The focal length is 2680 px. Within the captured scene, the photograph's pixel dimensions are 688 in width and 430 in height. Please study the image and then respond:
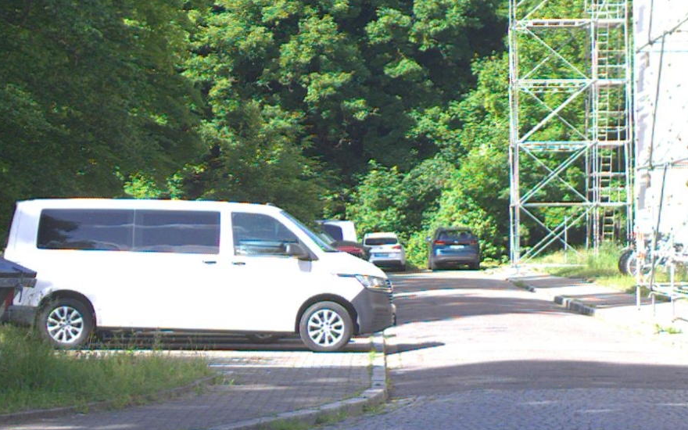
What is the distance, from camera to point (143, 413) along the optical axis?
22104 millimetres

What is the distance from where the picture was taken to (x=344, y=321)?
34.8 metres

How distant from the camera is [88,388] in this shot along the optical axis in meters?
22.5

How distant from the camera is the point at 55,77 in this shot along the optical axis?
53019 mm

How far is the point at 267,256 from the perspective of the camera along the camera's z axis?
34813mm

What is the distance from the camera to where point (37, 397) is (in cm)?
2181

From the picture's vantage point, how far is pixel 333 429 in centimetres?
2150

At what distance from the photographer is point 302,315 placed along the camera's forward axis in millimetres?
34804
